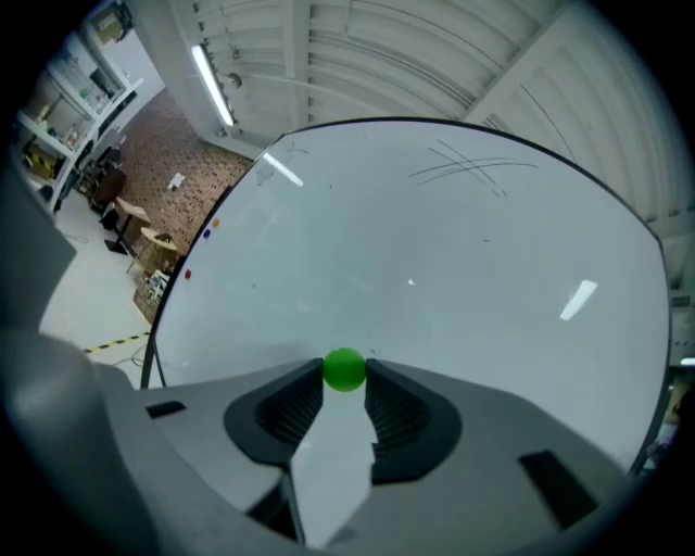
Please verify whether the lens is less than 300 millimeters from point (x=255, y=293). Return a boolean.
true
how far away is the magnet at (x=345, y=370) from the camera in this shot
about 102 millimeters
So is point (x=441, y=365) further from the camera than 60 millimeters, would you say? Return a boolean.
true
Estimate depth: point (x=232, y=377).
about 187 millimeters
